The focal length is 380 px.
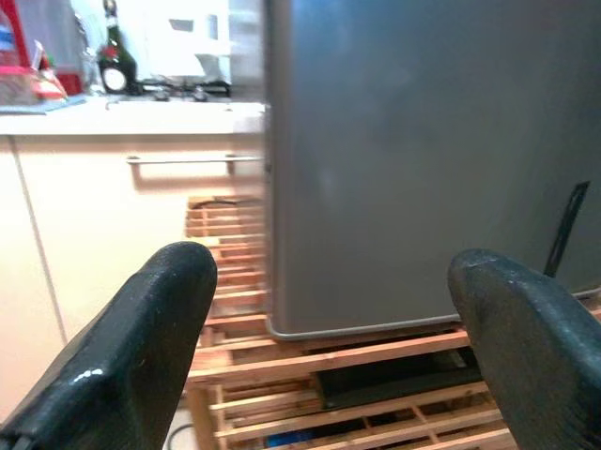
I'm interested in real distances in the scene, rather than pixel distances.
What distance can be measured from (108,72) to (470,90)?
1139mm

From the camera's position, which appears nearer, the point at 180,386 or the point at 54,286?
the point at 180,386

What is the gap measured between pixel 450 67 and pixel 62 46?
113.7 centimetres

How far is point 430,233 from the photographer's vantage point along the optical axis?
0.336 m

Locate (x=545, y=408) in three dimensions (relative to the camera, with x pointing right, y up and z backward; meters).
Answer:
(0.042, -0.032, -0.066)

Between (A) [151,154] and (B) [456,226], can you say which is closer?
(B) [456,226]

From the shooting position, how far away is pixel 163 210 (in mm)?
741

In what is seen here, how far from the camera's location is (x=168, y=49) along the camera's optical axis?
1.171m

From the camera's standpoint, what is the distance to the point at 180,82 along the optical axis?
1.211 metres

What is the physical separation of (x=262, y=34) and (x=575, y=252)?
1.227 feet

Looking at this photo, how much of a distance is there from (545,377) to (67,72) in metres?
1.247

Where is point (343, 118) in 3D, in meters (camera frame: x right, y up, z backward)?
(0.029, 0.076, -0.277)

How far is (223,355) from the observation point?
1.119 feet

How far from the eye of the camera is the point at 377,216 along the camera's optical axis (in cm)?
31.7

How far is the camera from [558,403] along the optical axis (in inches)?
2.48

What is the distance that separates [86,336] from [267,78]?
8.89 inches

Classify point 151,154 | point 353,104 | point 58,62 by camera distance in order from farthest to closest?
1. point 58,62
2. point 151,154
3. point 353,104

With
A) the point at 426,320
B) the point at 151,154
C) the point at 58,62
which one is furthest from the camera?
the point at 58,62

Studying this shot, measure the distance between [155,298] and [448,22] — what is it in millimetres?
278

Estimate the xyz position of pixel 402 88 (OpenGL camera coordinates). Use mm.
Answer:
(71, 98, -276)

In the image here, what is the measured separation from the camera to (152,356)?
0.216ft

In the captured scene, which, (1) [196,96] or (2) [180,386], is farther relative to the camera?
(1) [196,96]

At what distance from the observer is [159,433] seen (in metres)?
0.071
